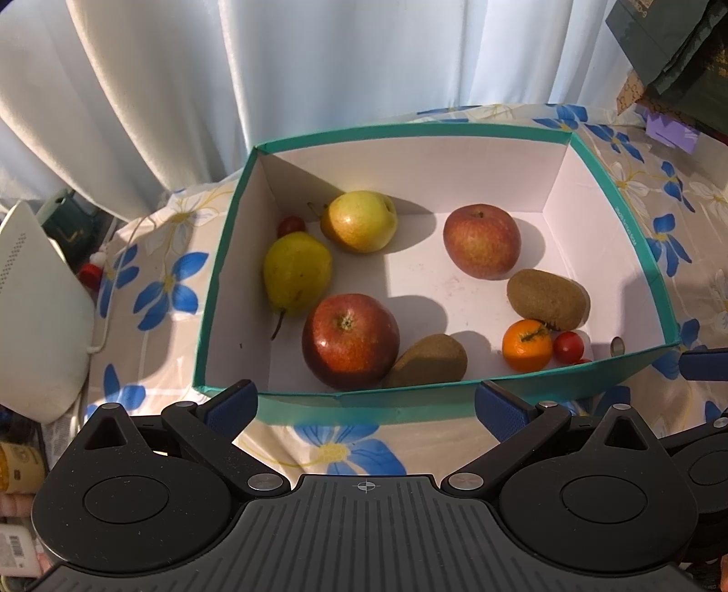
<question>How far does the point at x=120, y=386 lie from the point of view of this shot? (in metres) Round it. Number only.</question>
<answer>0.28</answer>
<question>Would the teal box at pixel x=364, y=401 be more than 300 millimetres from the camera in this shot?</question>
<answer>No</answer>
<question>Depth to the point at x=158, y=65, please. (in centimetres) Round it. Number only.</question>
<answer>26</answer>
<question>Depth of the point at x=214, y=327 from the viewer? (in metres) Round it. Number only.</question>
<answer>0.19</answer>
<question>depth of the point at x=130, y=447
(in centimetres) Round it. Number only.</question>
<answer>6</answer>
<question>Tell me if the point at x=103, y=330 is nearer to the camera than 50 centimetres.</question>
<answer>Yes</answer>
